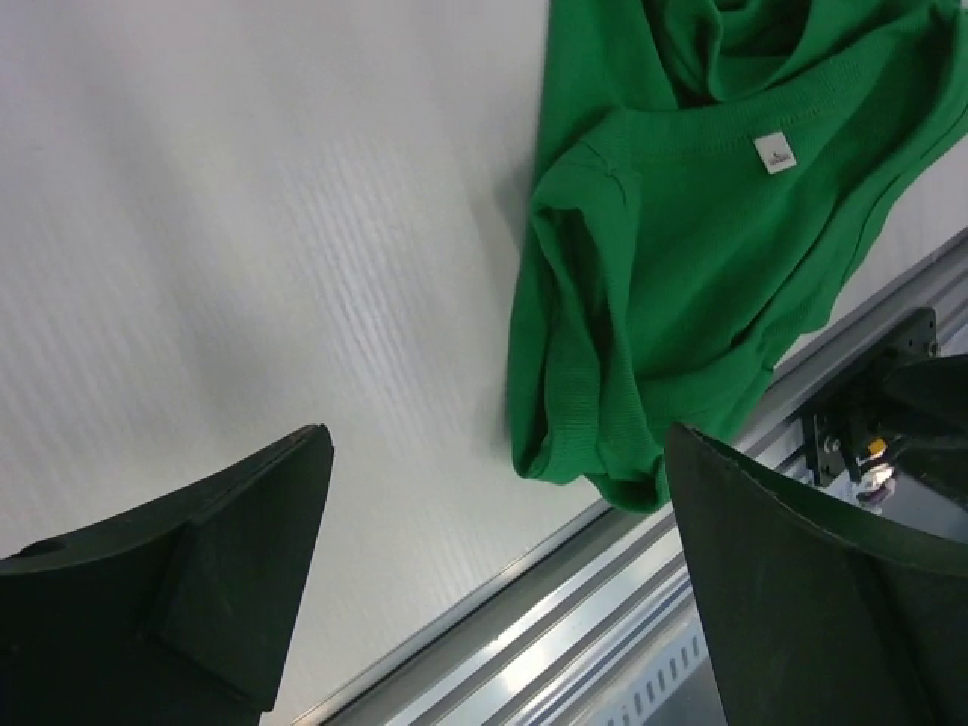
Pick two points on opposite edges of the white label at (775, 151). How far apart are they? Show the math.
Real size ≈ 1.7 cm
Endpoints: (768, 135), (783, 170)
Size in pixels = √((783 − 768)² + (170 − 135)²) = 38 px
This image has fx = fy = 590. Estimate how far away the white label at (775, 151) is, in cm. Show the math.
Distance from the camera = focal length × real size ÷ size in pixels = 590 × 1.7 ÷ 38 = 26.4 cm
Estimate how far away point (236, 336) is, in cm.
19.5
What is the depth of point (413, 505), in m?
0.24
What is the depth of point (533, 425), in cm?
26.1
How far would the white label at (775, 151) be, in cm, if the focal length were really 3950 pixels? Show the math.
Distance from the camera = focal length × real size ÷ size in pixels = 3950 × 1.7 ÷ 38 = 176.7 cm
